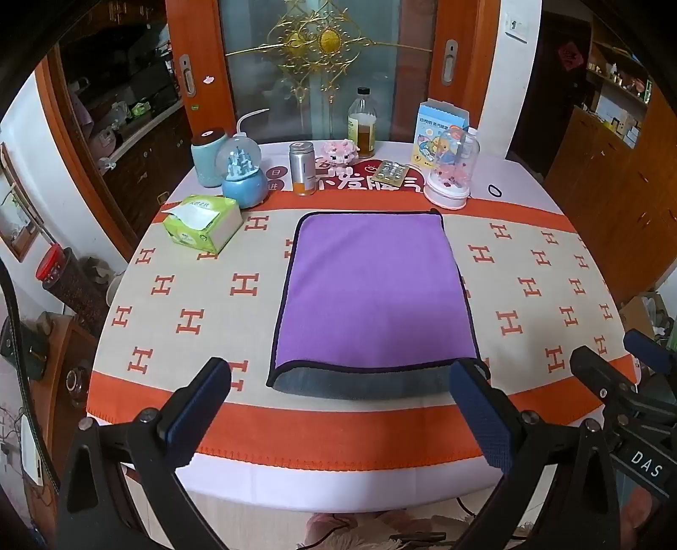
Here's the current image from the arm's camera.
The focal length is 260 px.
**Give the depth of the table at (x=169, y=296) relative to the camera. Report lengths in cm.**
39.4

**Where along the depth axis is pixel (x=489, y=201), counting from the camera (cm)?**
55.3

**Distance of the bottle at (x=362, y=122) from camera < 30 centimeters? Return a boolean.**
False

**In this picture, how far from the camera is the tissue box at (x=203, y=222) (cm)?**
40.5

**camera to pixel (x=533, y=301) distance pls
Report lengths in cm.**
38.6

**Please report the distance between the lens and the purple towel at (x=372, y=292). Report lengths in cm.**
39.3

